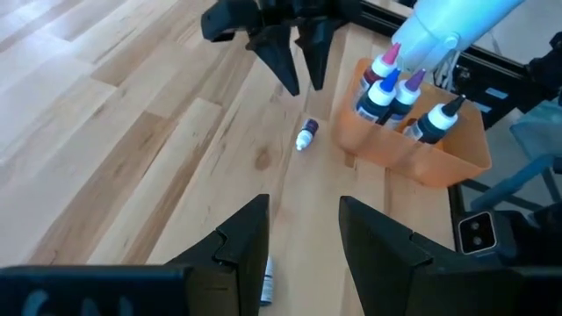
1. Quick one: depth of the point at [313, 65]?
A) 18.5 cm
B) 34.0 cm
B) 34.0 cm
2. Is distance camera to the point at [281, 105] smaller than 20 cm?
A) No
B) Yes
A) No
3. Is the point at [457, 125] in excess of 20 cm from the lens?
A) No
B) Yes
B) Yes
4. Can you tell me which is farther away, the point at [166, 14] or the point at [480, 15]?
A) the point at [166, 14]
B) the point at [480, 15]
A) the point at [166, 14]
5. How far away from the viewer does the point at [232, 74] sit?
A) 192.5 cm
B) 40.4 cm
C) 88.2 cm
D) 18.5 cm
B) 40.4 cm
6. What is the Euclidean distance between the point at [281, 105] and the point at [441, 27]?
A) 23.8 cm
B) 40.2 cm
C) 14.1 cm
A) 23.8 cm
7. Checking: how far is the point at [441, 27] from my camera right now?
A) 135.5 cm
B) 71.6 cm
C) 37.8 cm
C) 37.8 cm
